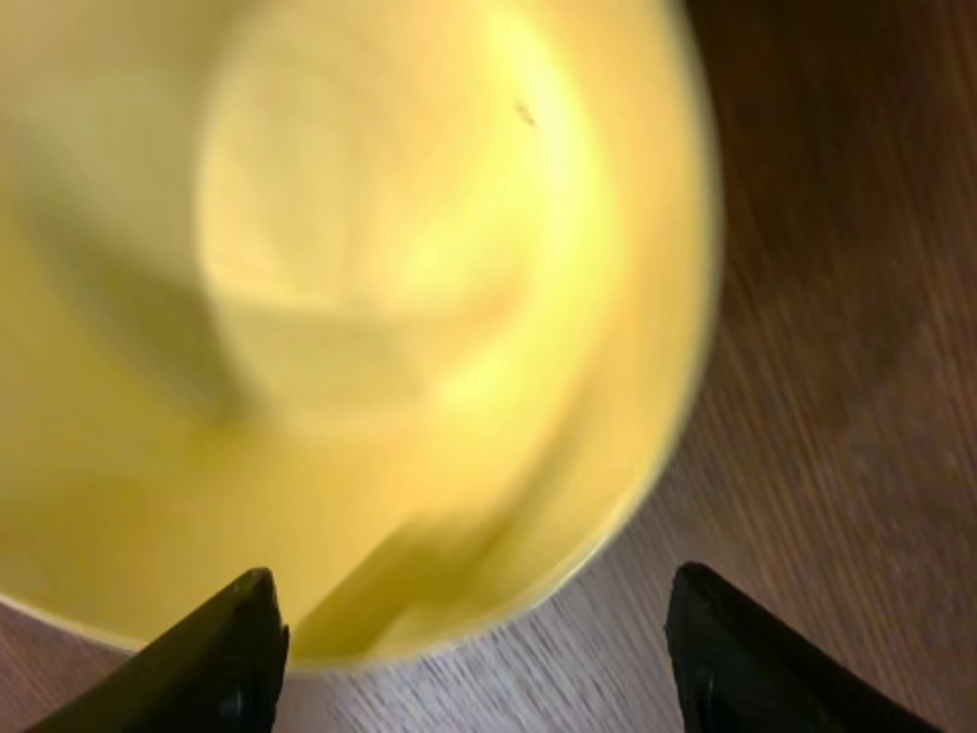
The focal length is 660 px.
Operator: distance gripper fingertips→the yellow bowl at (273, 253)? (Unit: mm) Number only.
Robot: 71
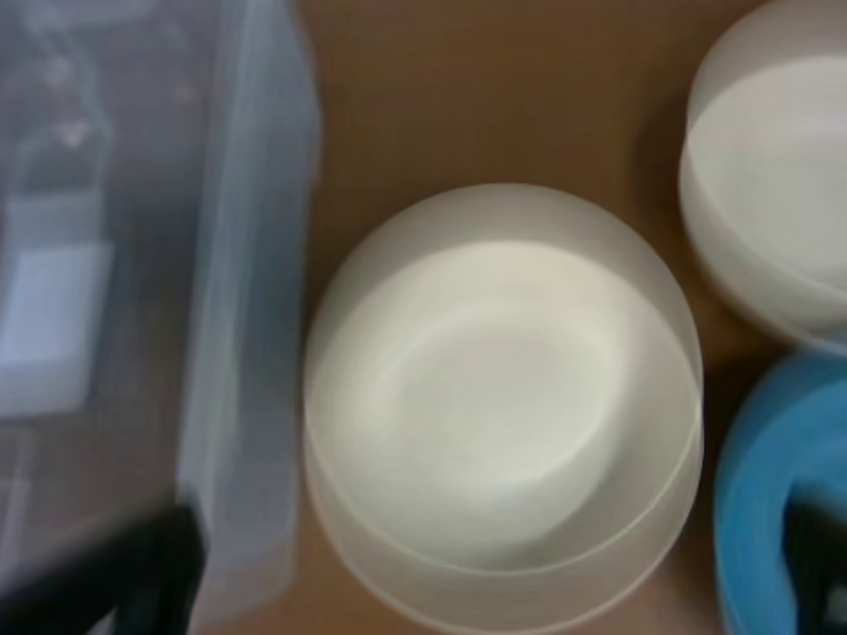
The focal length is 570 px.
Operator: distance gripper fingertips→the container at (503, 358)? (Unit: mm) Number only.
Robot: 252
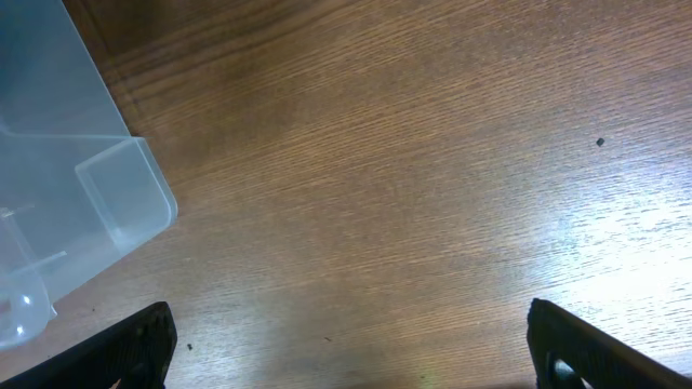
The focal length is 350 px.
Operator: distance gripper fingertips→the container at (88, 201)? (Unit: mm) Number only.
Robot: 302
